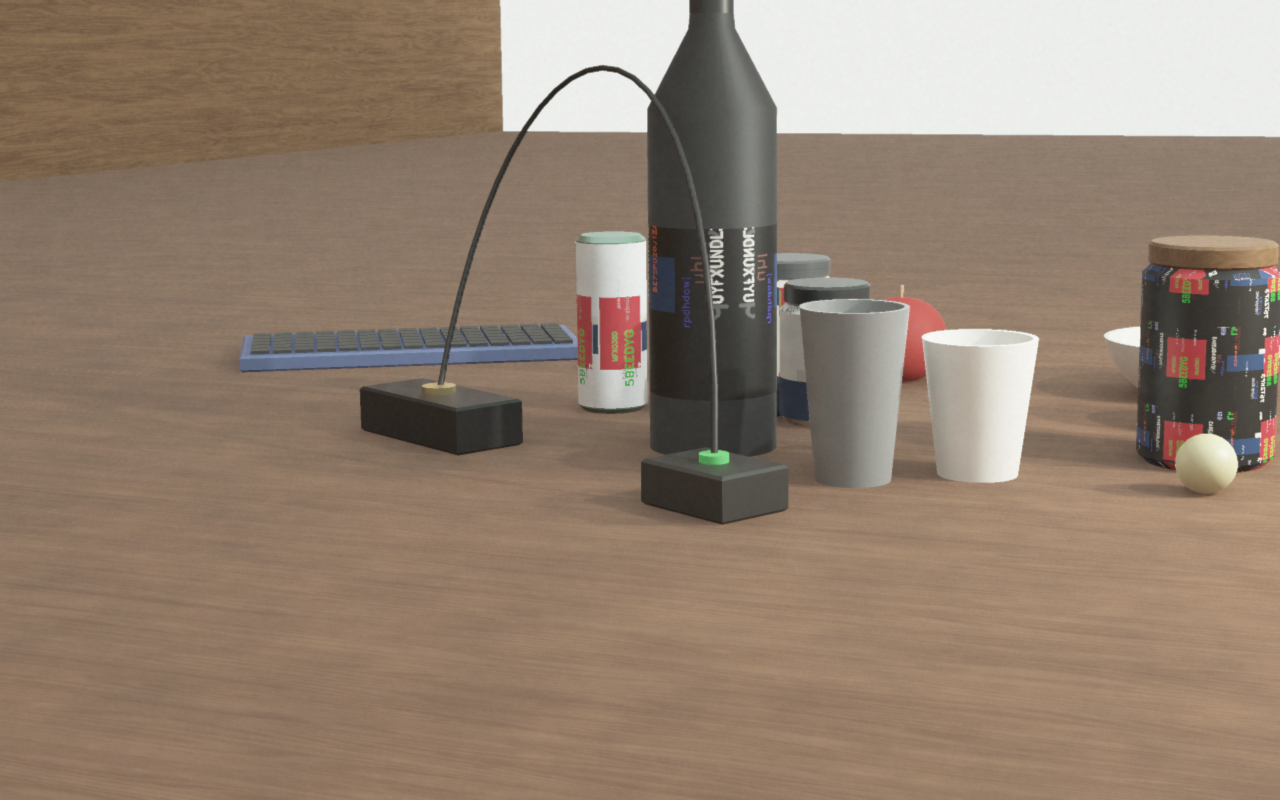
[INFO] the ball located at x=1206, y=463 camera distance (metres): 1.19
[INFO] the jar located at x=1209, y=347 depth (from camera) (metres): 1.24
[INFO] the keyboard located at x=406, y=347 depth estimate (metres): 1.72
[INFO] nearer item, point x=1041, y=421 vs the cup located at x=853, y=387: cup located at x=853, y=387
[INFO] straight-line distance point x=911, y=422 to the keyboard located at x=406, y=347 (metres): 0.50
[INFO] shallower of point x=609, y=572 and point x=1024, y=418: point x=609, y=572
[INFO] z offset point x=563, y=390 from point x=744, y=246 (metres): 0.29
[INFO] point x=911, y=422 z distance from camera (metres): 1.44
